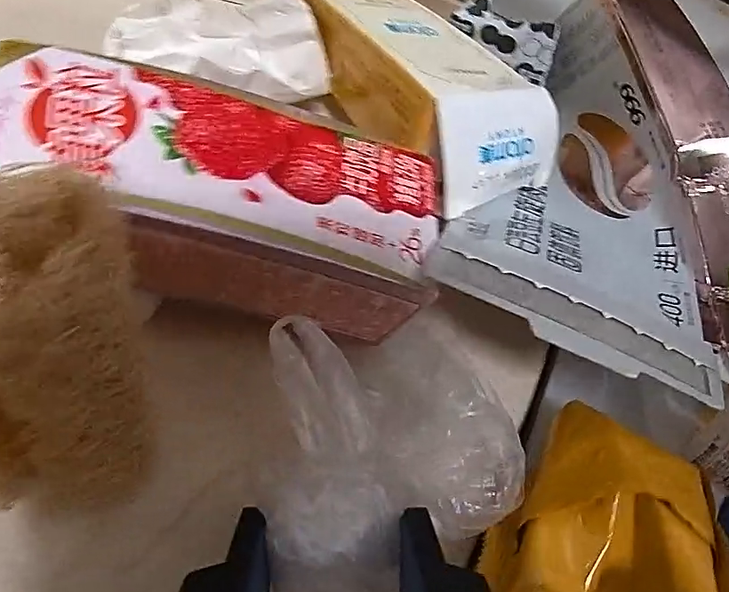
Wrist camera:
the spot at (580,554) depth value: 104 mm
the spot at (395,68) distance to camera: 155 mm
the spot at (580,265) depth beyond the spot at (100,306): 58 mm
